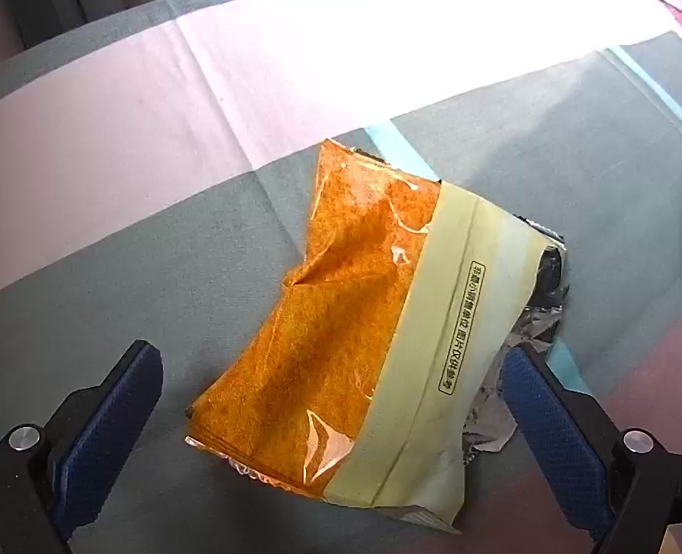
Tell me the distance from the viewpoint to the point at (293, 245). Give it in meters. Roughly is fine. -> Along the camera's viewing axis, the point at (293, 245) is 0.17 m out.
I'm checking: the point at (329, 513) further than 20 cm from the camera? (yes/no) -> No
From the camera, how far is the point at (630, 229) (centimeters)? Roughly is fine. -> The point at (630, 229) appears at a camera distance of 18 cm.
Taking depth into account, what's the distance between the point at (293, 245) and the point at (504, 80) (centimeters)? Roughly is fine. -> A straight line from the point at (293, 245) to the point at (504, 80) would be 15 cm long.
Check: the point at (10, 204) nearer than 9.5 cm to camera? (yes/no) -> No
